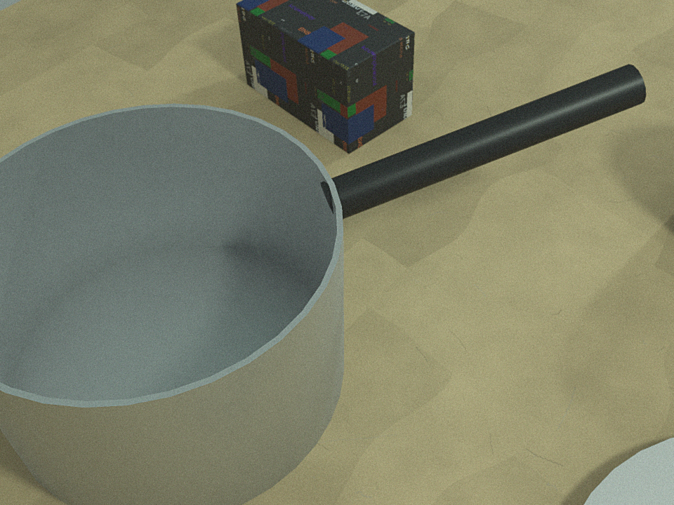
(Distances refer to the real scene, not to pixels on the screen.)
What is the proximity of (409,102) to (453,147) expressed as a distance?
0.216 metres

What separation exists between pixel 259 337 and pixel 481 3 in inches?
16.23

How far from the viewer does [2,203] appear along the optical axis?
0.450 meters

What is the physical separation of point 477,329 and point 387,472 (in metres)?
0.109

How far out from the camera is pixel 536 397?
0.464 m

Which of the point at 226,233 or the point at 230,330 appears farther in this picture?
the point at 226,233

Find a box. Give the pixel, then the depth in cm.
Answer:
[330,65], 56.7 cm

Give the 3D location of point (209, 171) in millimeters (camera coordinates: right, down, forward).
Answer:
(-76, -49, 499)

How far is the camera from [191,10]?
754 mm

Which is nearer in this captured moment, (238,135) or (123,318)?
(238,135)

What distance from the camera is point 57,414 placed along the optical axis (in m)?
0.341

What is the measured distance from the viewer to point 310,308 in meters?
0.365

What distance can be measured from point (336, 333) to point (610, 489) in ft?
0.506

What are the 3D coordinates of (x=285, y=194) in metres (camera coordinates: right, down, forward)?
(-0.030, -0.033, 0.480)

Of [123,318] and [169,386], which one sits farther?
[123,318]

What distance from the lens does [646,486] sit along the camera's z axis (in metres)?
0.410

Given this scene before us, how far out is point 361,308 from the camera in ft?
1.678

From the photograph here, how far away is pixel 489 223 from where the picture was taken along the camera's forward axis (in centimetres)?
55.7
